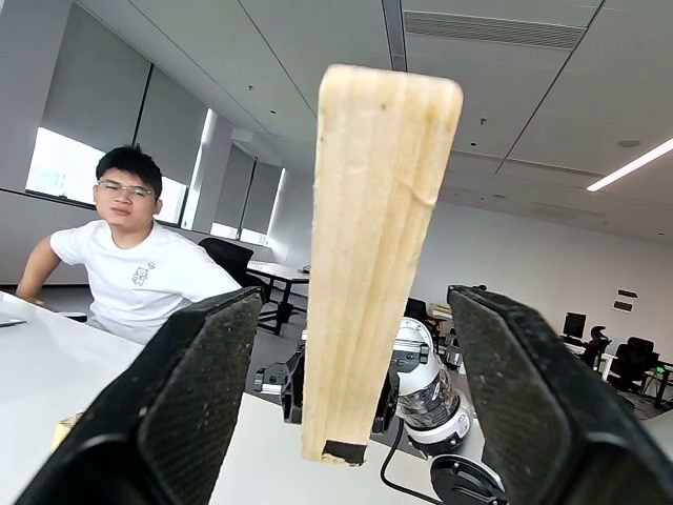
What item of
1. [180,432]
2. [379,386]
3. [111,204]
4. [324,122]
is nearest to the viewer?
[180,432]

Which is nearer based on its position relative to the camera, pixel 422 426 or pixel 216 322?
pixel 216 322

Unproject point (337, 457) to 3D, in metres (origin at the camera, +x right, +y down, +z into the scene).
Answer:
(-0.005, 0.087, 0.153)

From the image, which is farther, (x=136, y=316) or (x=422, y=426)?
(x=136, y=316)

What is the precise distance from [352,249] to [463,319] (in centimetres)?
3.7

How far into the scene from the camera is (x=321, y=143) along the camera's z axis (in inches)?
3.24

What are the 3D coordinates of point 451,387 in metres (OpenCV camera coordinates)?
(0.114, 0.126, 0.353)

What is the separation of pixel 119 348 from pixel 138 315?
0.311 m

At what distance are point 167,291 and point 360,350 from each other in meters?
1.114

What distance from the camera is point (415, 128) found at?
0.077m

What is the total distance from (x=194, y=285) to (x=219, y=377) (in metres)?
1.096

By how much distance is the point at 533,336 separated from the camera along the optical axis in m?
0.064

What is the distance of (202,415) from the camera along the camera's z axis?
0.206ft

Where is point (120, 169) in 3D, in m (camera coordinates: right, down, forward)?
(-0.674, -0.308, 0.947)

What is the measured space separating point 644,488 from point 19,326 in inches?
44.84

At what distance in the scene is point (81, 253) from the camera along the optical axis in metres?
1.082

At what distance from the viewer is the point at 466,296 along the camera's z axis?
0.288ft

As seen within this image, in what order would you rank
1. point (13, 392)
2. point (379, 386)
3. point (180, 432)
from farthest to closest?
point (13, 392)
point (379, 386)
point (180, 432)

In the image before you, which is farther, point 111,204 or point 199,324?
point 111,204

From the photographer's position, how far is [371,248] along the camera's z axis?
0.096 metres

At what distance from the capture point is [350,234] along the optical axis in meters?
0.094

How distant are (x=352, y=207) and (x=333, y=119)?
23 mm

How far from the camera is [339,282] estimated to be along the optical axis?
0.339 feet
